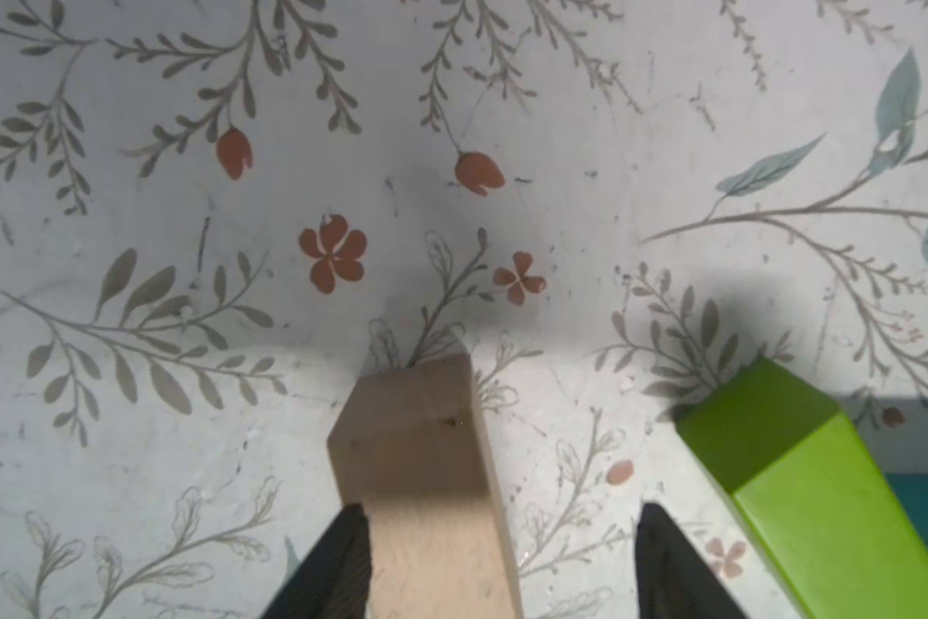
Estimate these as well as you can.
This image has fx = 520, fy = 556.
remaining fingertip advance to the tan block seen at 428,519? Still 6 millimetres.
Lateral shift needed to align the end effector with the tan block seen at 428,519? 14 millimetres to the left, roughly.
